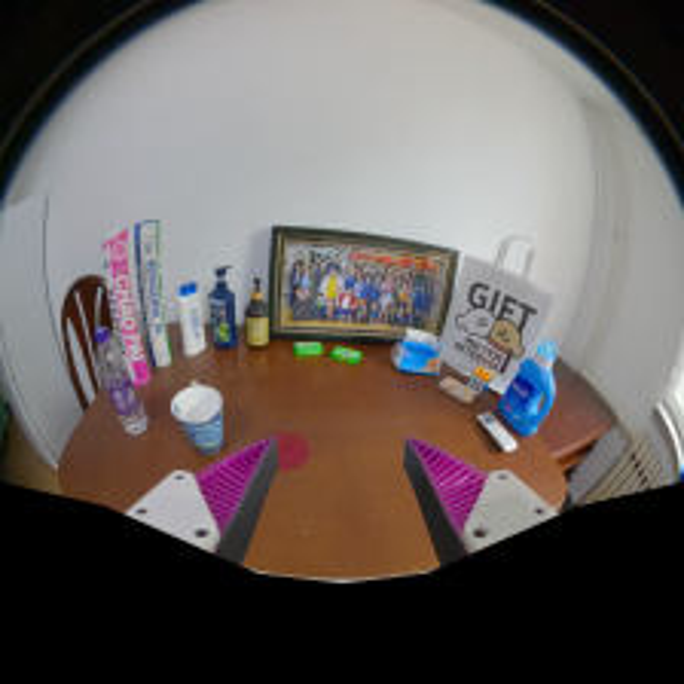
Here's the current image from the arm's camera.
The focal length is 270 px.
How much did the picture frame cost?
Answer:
Can't tell from the photo.
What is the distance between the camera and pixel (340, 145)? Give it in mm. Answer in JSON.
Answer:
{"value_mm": 658}
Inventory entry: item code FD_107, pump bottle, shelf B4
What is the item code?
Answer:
FD_107
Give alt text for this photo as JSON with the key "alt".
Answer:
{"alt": "Gripper jaws over a brown wooden table with bottles, a cup, a framed picture and a paper bag against a white wall"}
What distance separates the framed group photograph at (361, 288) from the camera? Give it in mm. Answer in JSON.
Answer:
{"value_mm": 825}
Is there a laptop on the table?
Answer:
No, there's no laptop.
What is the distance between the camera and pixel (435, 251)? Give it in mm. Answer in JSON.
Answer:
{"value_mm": 804}
